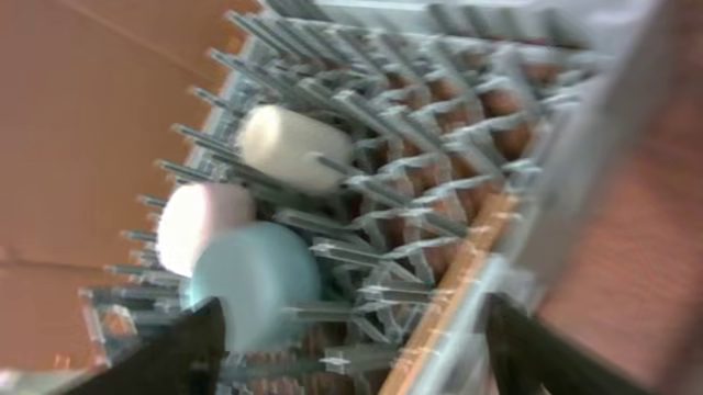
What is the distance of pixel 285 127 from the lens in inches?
11.73

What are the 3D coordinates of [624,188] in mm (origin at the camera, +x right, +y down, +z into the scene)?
(178, -5, 228)

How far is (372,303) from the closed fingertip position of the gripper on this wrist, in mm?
216

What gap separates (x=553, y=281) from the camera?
0.756 feet

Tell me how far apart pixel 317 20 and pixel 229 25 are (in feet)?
0.75

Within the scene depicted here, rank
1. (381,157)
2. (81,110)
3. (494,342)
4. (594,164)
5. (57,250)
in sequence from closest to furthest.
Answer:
(494,342) < (594,164) < (381,157) < (81,110) < (57,250)

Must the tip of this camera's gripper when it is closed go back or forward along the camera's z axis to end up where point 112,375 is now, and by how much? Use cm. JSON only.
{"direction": "back", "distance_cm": 3.7}

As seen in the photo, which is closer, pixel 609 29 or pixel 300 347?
pixel 609 29

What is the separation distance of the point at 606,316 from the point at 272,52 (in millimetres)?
472

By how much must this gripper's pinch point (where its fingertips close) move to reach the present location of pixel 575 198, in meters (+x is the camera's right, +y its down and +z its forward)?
(0.125, -0.034, 0.100)

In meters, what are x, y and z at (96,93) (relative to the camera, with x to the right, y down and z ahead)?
(-0.373, -0.151, 0.522)

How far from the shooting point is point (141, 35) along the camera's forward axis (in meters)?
0.53

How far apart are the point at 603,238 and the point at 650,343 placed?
2.48 inches

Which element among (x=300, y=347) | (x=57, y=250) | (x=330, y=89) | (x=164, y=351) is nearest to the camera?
(x=164, y=351)

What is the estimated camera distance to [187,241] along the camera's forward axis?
36.0cm

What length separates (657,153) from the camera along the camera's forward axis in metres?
0.22

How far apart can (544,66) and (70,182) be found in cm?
64.3

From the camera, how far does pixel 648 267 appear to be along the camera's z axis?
0.21 meters

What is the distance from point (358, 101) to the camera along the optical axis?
0.28 metres

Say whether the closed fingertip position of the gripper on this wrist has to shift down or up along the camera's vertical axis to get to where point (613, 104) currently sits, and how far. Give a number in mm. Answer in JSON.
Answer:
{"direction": "up", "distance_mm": 80}

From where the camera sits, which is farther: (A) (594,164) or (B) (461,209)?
(B) (461,209)

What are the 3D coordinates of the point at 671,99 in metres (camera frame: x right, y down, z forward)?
(0.206, -0.062, 0.225)

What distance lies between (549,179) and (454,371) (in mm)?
106

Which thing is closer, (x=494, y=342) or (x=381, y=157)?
(x=494, y=342)

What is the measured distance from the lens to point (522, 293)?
0.20 meters

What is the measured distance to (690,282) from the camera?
197 mm

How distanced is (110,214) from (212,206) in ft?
1.14
